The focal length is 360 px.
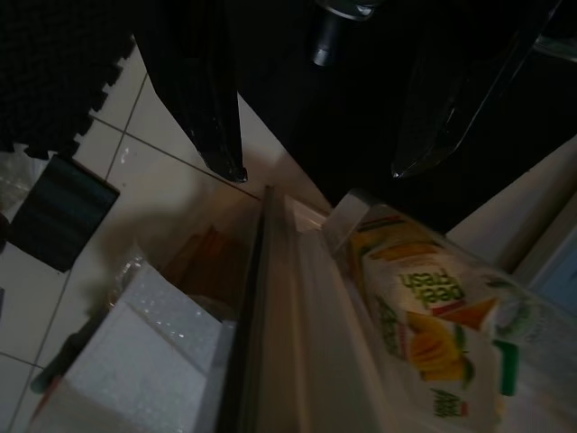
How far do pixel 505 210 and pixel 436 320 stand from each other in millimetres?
717

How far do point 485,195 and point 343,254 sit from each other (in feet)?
1.999

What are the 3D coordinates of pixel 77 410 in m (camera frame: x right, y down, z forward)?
(-0.233, 0.208, 0.388)

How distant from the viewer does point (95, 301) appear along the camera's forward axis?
79.7 centimetres

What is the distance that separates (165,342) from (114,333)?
60 mm

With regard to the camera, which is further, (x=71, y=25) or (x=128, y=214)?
(x=128, y=214)

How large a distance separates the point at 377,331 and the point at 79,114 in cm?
66.8

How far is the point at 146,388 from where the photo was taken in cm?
39.4

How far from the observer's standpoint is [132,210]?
0.739 m

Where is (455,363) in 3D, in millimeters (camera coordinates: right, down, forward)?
(79, 67, 169)

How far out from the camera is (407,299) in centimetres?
19.7

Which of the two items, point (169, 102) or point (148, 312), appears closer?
point (169, 102)

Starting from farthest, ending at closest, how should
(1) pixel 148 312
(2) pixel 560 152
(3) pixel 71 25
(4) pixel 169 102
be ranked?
(2) pixel 560 152 → (3) pixel 71 25 → (1) pixel 148 312 → (4) pixel 169 102

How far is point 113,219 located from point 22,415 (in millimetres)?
586

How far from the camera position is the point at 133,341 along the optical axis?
0.396m

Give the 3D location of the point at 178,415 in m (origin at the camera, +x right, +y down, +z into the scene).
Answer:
(-0.122, 0.211, 0.387)

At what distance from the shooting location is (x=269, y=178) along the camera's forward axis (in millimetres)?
734

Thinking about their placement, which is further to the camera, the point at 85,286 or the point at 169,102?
the point at 85,286

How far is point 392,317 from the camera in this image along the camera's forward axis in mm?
201

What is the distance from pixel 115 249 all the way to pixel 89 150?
0.212 metres

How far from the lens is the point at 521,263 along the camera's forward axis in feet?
2.484

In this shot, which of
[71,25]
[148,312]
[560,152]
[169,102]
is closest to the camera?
[169,102]

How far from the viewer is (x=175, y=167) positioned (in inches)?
28.25
